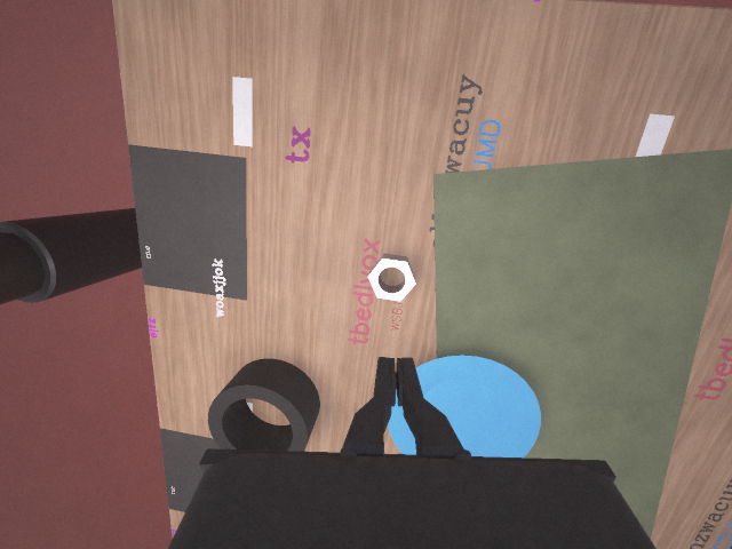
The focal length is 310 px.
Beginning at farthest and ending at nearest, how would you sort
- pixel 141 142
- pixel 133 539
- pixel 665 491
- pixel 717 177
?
pixel 133 539 → pixel 665 491 → pixel 141 142 → pixel 717 177

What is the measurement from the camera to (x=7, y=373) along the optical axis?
5.355 feet

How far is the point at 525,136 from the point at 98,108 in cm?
154.3

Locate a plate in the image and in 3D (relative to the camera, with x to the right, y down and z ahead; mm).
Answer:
[476, 406], at (116, 139, 331)

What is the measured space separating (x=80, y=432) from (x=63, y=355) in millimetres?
481

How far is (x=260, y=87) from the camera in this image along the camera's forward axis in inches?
10.72

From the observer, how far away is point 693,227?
0.261 metres

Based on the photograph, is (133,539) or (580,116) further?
(133,539)

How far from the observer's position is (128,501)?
1806 millimetres

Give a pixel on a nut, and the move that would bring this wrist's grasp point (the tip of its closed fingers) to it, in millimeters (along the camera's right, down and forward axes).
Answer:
(386, 288), offset (6, -29, 155)

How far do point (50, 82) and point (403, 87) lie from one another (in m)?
1.613

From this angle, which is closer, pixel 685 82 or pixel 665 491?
pixel 685 82

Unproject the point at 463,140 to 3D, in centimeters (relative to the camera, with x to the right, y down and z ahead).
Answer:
(8.2, -11.3, 26.4)

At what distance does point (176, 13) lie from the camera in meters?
0.264

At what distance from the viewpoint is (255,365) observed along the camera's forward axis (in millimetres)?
342

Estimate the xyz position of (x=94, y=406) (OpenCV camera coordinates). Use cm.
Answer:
(-140.5, 68.3, 162.2)

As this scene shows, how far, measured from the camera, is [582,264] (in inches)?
11.03

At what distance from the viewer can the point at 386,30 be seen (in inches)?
9.79
